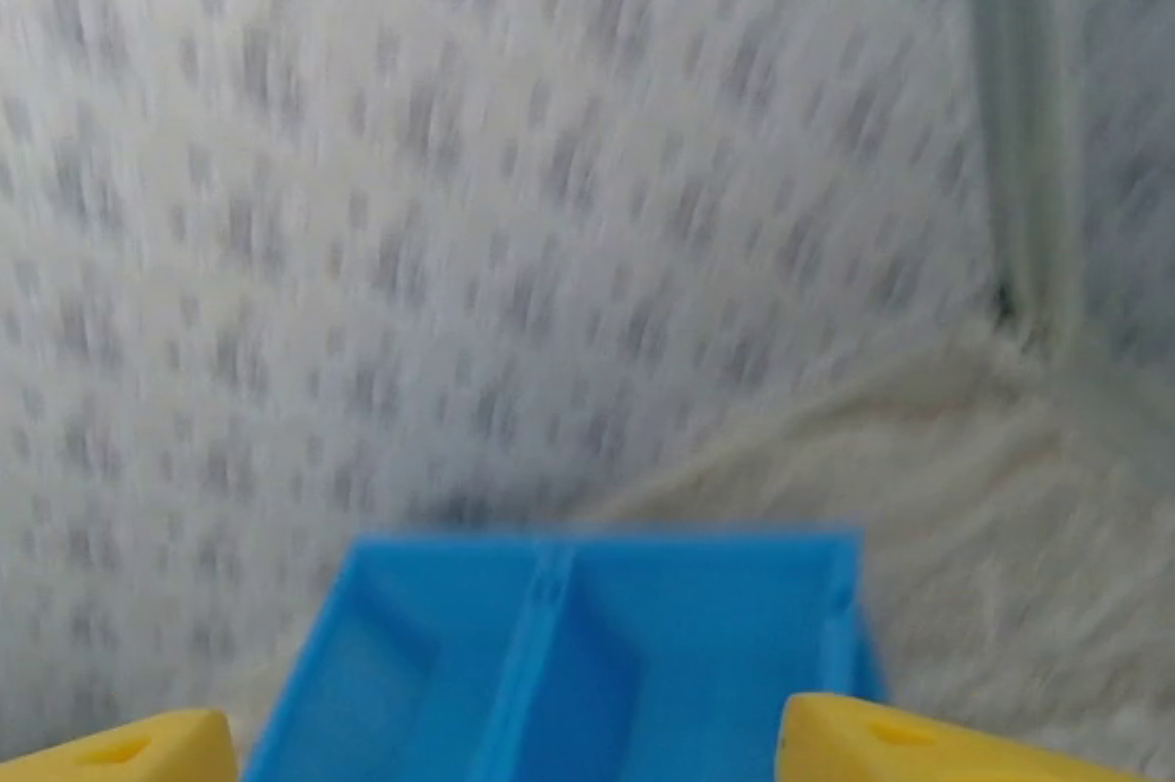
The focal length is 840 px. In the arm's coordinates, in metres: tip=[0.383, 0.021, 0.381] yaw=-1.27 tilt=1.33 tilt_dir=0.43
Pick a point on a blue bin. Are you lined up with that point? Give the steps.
Blue bin: at (557, 723)
Where the gripper would land if it went straight down: below the image
Offset right in the image ≈ -0.107 m
Offset up in the image ≈ 0.167 m
Image right, in the arm's axes = (cos(yaw), sin(yaw)) = (cos(-1.27), sin(-1.27)) = (0.296, -0.955)
Image up, in the arm's axes = (-sin(yaw), cos(yaw)) = (0.955, 0.296)
Move = offset right × image right + offset up × image up = -0.107 × (0.296, -0.955) + 0.167 × (0.955, 0.296) = (0.128, 0.152) m
New position = tip + move = (0.383, 0.021) + (0.128, 0.152) = (0.511, 0.173) m
Length of the move = √(0.128² + 0.152²) = 0.199 m
Lined up (within 0.02 m)? 0.199 ≥ 0.02, so no
